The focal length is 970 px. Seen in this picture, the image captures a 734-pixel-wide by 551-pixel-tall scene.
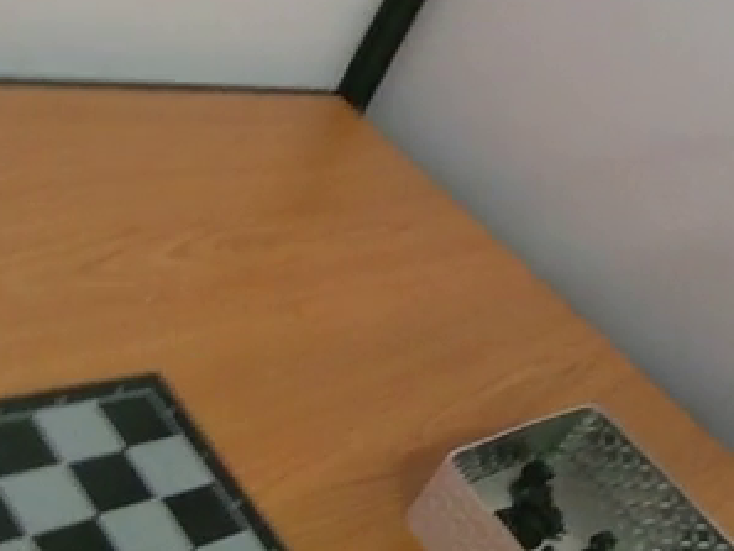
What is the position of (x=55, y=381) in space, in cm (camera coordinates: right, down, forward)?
(-15.8, 5.5, 51.7)

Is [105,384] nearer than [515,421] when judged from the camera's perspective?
Yes

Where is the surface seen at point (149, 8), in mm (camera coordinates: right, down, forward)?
(-175, -218, 817)

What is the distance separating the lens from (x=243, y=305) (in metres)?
0.645

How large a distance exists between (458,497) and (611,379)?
1.049ft

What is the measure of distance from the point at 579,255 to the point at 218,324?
1.425ft

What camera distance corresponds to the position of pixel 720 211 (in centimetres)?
83.8

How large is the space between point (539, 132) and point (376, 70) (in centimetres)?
20.3

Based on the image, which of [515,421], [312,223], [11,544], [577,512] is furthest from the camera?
[312,223]

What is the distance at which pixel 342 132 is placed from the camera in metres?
0.935

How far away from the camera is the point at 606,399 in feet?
2.513

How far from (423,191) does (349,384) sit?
335mm

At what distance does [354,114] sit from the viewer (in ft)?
3.237

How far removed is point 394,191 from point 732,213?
0.305m

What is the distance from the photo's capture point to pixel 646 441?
74.2 centimetres

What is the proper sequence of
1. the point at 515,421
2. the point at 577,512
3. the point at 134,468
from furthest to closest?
the point at 515,421
the point at 577,512
the point at 134,468

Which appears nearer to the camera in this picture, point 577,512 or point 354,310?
point 577,512

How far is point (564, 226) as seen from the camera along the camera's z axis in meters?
0.937

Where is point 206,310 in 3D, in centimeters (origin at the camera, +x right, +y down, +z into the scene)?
(-9.9, 2.2, 62.2)

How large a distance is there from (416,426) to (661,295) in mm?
361

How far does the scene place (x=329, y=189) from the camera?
2.734 ft

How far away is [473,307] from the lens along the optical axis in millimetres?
786

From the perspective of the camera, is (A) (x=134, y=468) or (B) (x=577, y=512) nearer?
(A) (x=134, y=468)
